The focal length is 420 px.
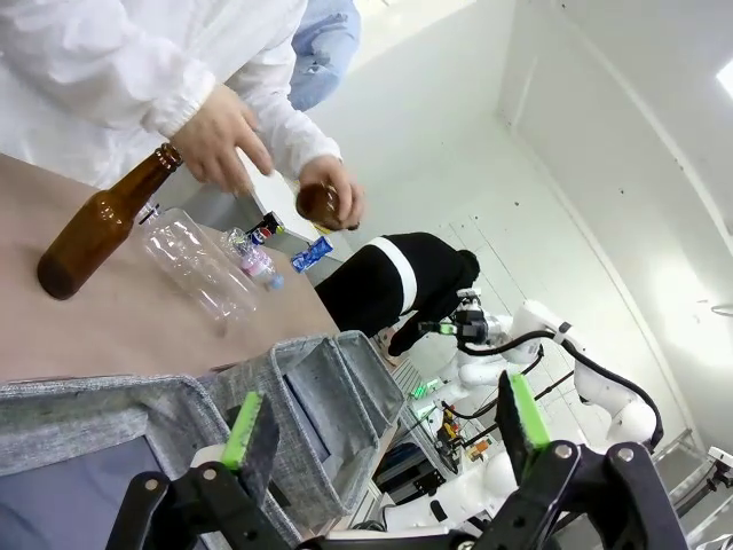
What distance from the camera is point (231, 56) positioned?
0.533 metres

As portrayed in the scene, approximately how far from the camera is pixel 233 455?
0.102 m

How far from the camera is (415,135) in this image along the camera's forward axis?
111.73 inches

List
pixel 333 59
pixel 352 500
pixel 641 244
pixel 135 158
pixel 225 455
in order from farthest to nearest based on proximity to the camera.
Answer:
pixel 641 244 → pixel 333 59 → pixel 135 158 → pixel 352 500 → pixel 225 455

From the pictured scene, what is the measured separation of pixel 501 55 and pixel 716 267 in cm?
186.6

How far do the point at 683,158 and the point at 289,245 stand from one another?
1.945m

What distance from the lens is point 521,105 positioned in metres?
2.789

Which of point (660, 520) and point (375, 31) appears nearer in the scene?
point (660, 520)

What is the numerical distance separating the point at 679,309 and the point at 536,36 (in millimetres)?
2100

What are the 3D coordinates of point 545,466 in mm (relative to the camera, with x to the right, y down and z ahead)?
(41, 43, 83)

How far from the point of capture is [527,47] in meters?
2.155

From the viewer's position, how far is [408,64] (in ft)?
6.443

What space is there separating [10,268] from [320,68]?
901 millimetres

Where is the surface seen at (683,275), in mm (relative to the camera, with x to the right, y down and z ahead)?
(2034, -37, 2121)

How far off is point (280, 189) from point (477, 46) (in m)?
1.462

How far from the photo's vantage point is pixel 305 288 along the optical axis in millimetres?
1169

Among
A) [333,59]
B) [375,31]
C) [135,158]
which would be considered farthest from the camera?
[375,31]

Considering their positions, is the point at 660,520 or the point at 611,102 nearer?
the point at 660,520

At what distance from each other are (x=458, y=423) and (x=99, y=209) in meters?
2.460

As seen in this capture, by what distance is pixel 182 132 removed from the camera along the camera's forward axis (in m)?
0.369

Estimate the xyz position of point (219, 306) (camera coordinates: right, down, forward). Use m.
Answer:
(-0.243, 0.041, 0.653)

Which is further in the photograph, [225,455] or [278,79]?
[278,79]

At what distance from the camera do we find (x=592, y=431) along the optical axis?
318.2 cm
